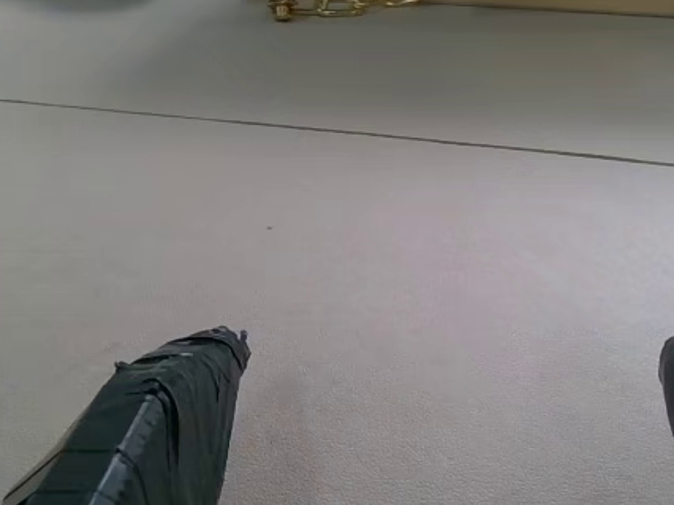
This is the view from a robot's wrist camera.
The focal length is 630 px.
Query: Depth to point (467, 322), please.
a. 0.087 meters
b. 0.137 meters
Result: b
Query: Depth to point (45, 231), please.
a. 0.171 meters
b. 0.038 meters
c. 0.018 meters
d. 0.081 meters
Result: a
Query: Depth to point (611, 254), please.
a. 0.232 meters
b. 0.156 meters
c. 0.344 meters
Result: b
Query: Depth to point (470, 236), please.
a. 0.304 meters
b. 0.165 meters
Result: b
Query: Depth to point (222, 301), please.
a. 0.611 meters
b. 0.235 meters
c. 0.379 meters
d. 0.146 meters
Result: d
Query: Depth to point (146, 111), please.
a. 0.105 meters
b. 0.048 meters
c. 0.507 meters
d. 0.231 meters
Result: d
